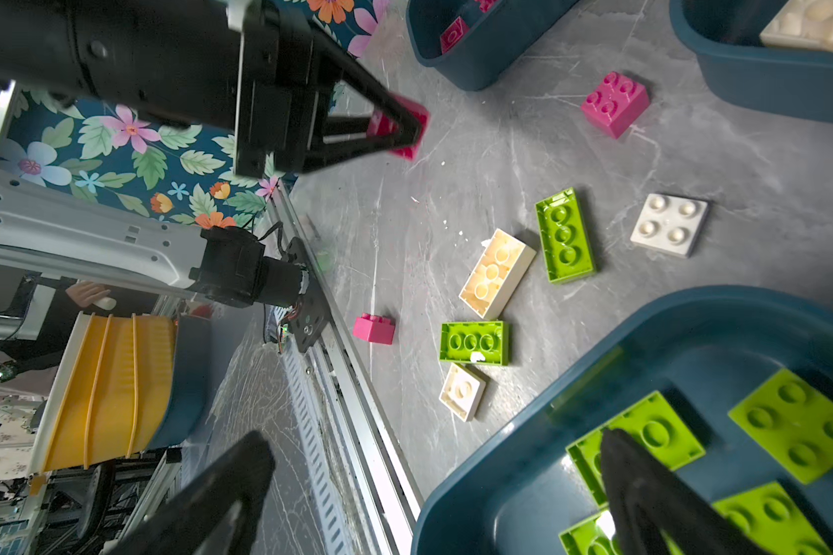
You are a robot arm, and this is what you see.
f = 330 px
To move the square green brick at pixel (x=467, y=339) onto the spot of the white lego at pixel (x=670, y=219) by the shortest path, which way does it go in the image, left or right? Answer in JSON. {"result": "right"}
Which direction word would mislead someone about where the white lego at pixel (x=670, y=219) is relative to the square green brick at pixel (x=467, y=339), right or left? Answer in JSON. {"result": "left"}
